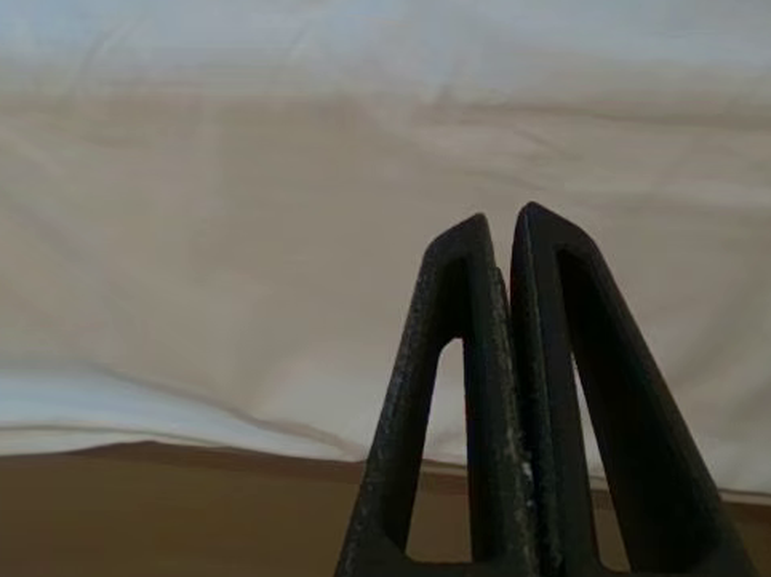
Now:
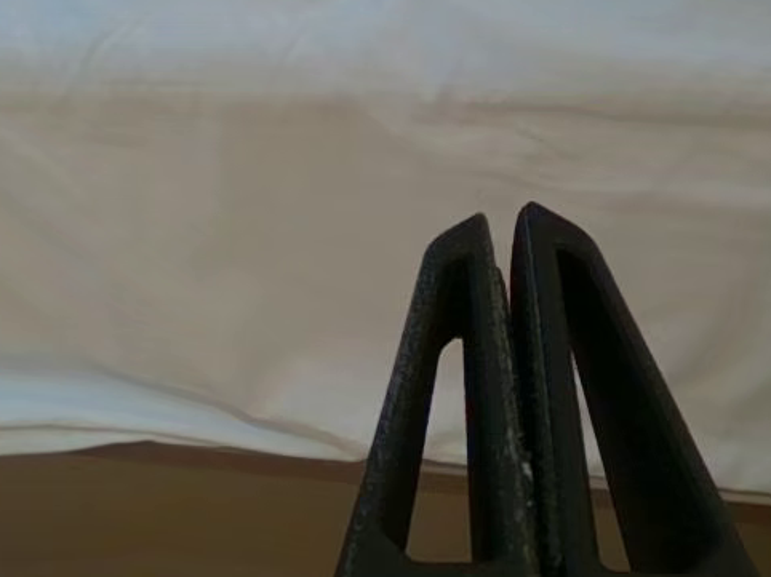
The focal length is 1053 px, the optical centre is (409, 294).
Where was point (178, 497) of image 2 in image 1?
[179, 498]
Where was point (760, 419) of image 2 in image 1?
[760, 420]
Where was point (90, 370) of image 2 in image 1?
[91, 370]
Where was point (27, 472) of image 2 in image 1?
[28, 472]
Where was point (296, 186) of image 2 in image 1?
[297, 186]
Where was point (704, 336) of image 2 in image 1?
[704, 336]
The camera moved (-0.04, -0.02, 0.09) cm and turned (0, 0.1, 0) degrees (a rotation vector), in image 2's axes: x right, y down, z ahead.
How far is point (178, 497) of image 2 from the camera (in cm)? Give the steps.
Same point in image 1: (179, 498)
Lens distortion: small
Corrected for the turn = (179, 498) rotated by (0, -0.1, 0) degrees = (177, 498)
Parallax in x = 177 − 178 = -1 px, too small to triangulate
Depth by eye ≈ 77.7 cm
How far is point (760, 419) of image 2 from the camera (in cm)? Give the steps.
Same point in image 1: (760, 420)
Lens distortion: small
Corrected for the turn = (760, 420) rotated by (0, -0.1, 0) degrees = (758, 420)
Parallax in x = 758 − 760 = -2 px, too small to triangulate
Depth by eye ≈ 54.2 cm
